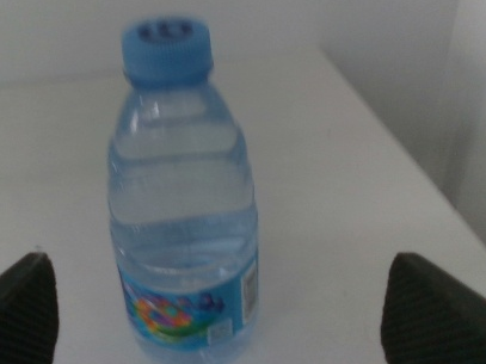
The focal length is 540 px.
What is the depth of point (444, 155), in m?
0.62
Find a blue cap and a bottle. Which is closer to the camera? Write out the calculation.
Blue cap: at (165, 42), depth ≈ 16.9 cm
Bottle: at (182, 190), depth ≈ 20.1 cm
Depths: 16.9 < 20.1
Closer to the camera: blue cap
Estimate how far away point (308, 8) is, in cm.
54.0
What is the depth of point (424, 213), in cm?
34.0
